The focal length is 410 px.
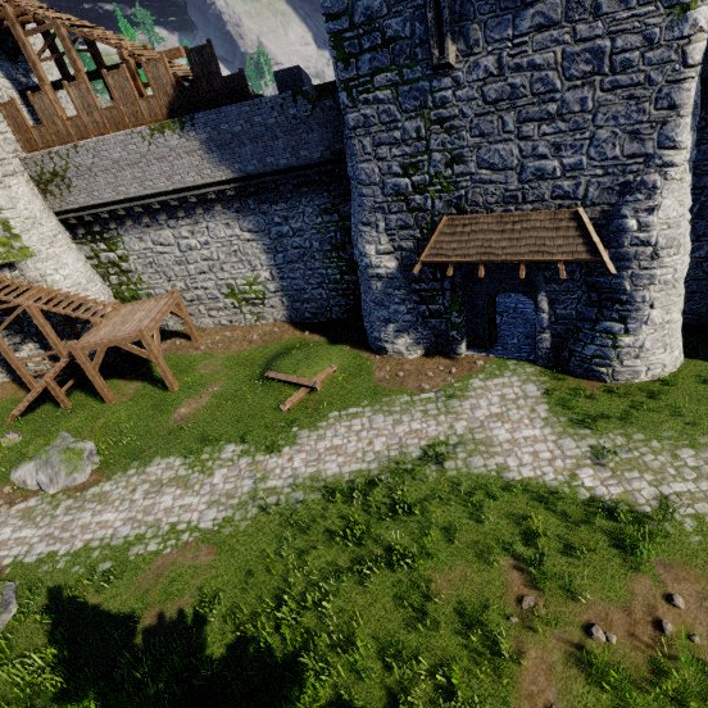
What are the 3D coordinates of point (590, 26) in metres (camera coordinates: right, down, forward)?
(5.82, -8.06, 9.61)

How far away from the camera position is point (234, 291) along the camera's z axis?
2166 centimetres

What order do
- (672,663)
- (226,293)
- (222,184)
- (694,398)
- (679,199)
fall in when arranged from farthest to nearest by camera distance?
1. (226,293)
2. (222,184)
3. (694,398)
4. (679,199)
5. (672,663)

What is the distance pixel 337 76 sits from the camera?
13.1 meters

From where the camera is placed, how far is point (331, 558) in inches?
427

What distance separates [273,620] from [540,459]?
26.9 ft

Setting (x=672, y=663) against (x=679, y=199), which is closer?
(x=672, y=663)

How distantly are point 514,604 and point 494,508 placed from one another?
2.40 metres

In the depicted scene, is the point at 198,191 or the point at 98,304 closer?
the point at 198,191

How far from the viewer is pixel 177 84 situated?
1709 centimetres

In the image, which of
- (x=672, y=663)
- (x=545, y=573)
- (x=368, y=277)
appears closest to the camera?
(x=672, y=663)

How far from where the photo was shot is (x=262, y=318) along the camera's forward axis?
22270 millimetres

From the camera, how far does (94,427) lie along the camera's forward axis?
60.1 feet

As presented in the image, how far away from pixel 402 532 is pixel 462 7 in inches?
554

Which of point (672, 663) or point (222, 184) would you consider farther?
point (222, 184)

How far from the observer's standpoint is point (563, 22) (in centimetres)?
980

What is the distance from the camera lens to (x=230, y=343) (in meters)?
21.8

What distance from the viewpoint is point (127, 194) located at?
19.2 m

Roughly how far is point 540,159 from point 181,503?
1540 centimetres

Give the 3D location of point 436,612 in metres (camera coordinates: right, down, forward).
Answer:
(1.86, 5.73, 9.19)

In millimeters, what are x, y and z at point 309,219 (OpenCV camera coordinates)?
(-1960, -6069, 18498)

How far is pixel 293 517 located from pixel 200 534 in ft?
9.20

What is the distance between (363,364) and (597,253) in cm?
977
